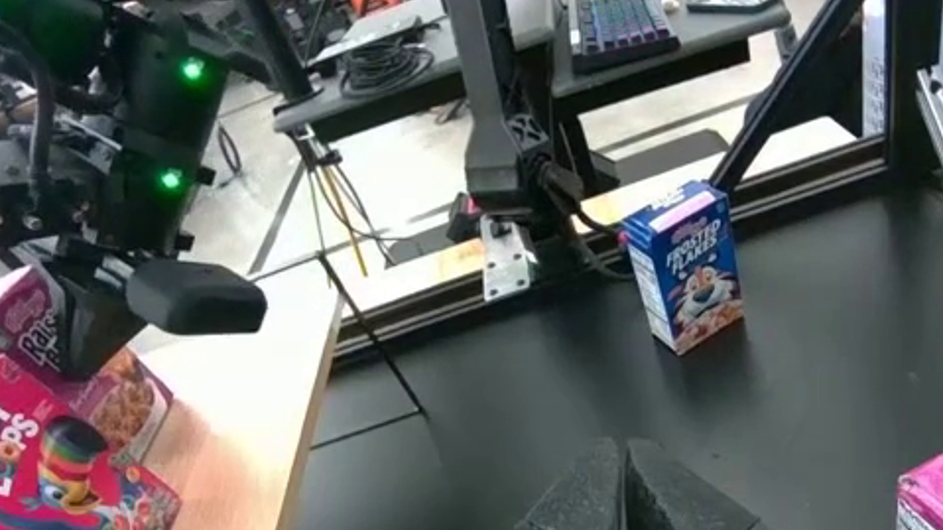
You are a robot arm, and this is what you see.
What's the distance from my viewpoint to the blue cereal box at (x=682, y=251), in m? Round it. 0.49 m
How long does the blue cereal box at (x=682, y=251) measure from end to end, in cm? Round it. 13 cm
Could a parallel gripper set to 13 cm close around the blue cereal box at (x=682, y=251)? yes
